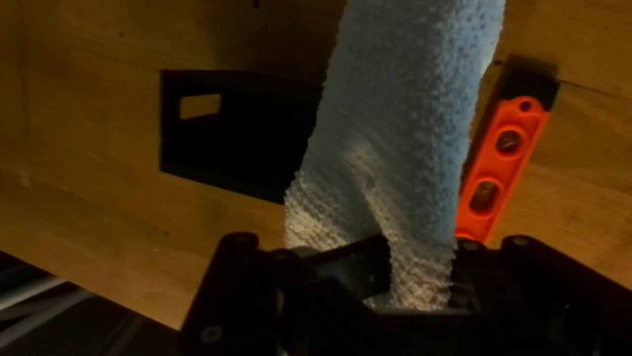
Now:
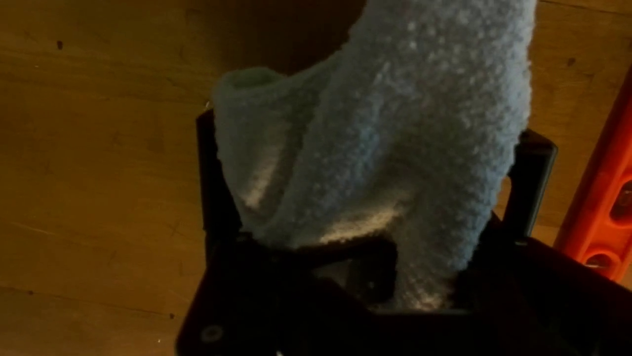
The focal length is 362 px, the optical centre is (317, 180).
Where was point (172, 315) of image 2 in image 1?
[166, 232]
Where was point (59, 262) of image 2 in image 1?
[101, 180]
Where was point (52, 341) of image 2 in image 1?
[89, 237]
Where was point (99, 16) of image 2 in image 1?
[146, 19]
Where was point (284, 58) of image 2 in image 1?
[254, 60]
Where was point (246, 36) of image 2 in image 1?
[231, 42]
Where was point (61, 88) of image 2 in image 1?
[119, 63]
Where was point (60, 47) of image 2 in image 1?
[121, 36]
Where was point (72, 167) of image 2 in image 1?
[117, 116]
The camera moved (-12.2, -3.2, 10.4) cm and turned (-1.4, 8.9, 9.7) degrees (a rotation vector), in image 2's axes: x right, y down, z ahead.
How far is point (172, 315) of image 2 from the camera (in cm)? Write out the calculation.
Same point in image 1: (166, 232)
Lens distortion: small
Corrected for the turn = (166, 232) rotated by (1.4, -8.9, -9.7) degrees = (107, 258)
Parallax in x = 107 - 172 = -65 px
Pixels from centre = 107 - 317 = -210 px
Depth = (focal length * move right - pixels from centre * move ahead) / parallax = (362 * (-12.2) - (-210) * 10.4) / (-65) = (-4416.4 - (-2184)) / (-65) = -2232.4 / (-65) = 34.3 cm
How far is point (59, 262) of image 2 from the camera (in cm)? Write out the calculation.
Same point in image 1: (101, 180)
Lens distortion: small
Corrected for the turn = (101, 180) rotated by (1.4, -8.9, -9.7) degrees = (20, 216)
Parallax in y = 216 - 262 = -46 px
Pixels from centre = 216 - 180 = 36 px
Depth = (focal length * move down - pixels from centre * move ahead) / parallax = (362 * (-3.2) - 36 * 10.4) / (-46) = (-1158.4 - 374.4) / (-46) = -1532.8 / (-46) = 33.3 cm
